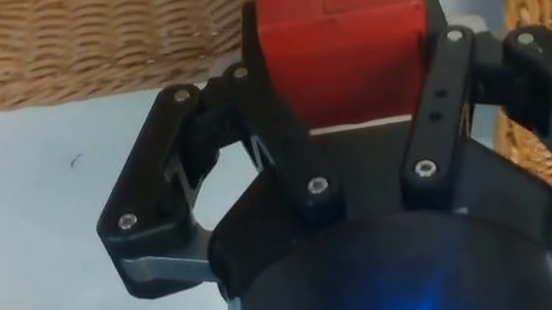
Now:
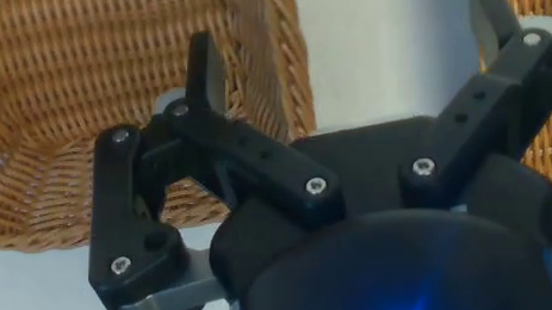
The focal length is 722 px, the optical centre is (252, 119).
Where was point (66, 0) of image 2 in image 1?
out of view
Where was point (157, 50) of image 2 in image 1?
out of view
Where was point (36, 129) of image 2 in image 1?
out of view
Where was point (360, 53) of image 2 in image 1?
out of view
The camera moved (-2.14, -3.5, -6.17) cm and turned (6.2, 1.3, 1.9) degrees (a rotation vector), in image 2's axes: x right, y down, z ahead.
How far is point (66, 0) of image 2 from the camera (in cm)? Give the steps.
In image 1: out of view, so can't triangulate
Depth by eye ≈ 37.2 cm
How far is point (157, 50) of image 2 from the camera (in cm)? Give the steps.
In image 1: out of view, so can't triangulate
Depth by eye ≈ 39.3 cm
